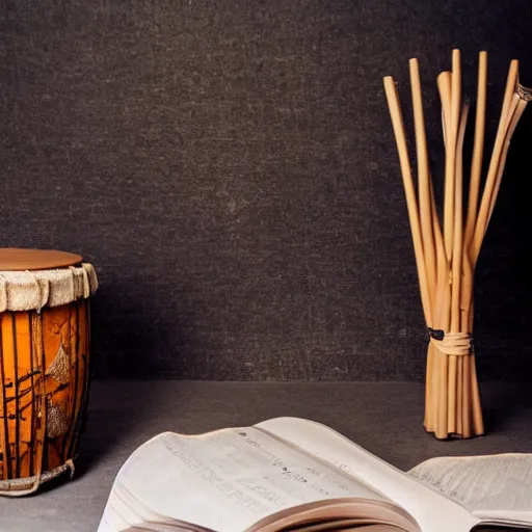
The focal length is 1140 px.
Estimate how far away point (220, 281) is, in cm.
140.0
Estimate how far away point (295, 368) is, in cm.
141.3
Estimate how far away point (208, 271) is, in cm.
139.8
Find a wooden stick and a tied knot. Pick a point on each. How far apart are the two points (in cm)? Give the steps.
Wooden stick: at (448, 253), depth ≈ 118.2 cm
Tied knot: at (452, 342), depth ≈ 117.3 cm
Gap across the image ≈ 9.2 cm
Depth gap = 118.2 - 117.3 = 0.9 cm
Distance = √(gap across the image² + depth gap²) = √(9.2² + 0.9²) = 9.2 cm
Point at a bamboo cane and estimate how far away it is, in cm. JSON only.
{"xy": [456, 237], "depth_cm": 117.0}
